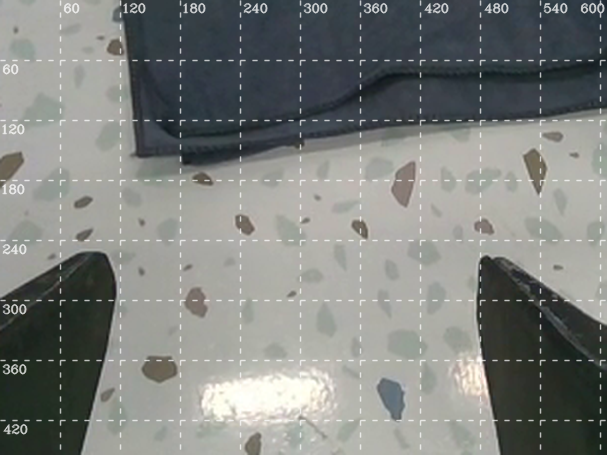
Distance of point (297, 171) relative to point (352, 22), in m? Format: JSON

{"estimate_m": 0.097}

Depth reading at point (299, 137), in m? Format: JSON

{"estimate_m": 0.442}

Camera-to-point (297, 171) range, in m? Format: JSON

{"estimate_m": 0.446}

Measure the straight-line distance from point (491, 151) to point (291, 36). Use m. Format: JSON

{"estimate_m": 0.138}

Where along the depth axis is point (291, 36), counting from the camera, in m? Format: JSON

{"estimate_m": 0.460}

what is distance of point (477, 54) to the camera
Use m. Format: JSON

{"estimate_m": 0.436}

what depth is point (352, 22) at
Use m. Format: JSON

{"estimate_m": 0.457}

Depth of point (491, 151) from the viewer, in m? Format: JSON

{"estimate_m": 0.436}

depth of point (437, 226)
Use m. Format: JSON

{"estimate_m": 0.427}

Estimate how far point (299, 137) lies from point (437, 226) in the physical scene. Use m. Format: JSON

{"estimate_m": 0.093}

